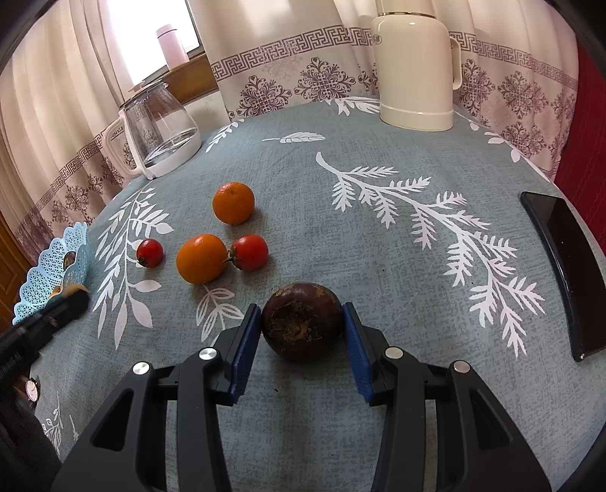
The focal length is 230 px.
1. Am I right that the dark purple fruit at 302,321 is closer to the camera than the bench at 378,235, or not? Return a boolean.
True
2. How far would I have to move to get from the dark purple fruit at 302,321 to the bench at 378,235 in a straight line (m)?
0.091 m.
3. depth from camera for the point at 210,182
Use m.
0.288 m.
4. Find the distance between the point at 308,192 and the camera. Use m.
0.220 m.
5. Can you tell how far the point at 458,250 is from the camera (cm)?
13.7 cm.
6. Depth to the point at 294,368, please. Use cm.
11.7 cm.
